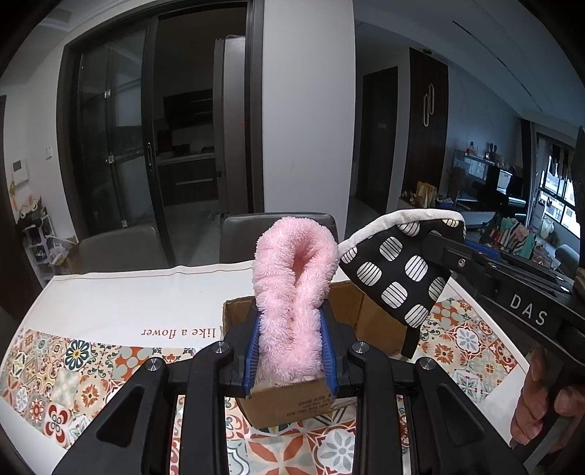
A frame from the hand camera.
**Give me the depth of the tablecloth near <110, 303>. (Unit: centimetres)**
~45.2 cm

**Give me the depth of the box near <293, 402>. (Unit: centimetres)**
~21.1 cm

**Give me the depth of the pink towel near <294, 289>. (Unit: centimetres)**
~10.9 cm

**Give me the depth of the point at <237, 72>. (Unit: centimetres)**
~107.1 cm

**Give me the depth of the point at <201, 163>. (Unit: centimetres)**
~286.2 cm

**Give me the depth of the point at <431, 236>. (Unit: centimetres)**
~12.7 cm

